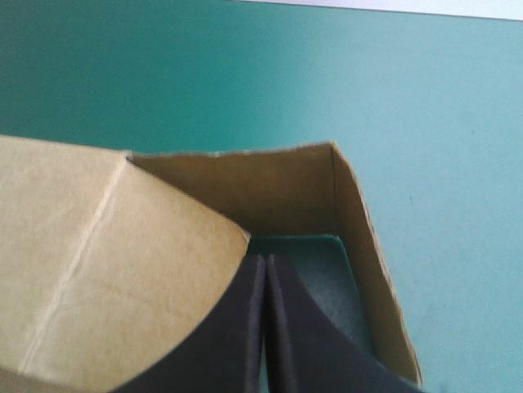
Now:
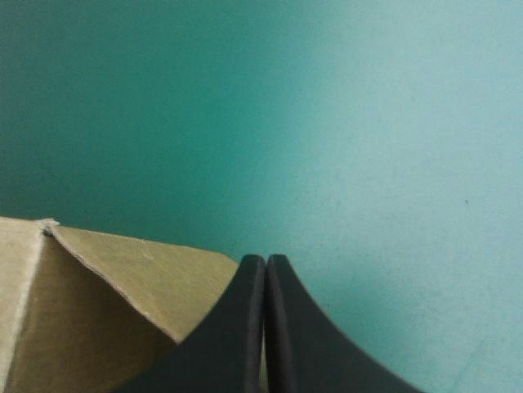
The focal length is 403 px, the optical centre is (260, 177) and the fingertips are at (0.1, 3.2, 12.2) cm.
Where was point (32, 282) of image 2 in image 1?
[114, 187]
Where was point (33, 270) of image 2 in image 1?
[116, 179]
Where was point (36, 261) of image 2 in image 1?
[119, 174]
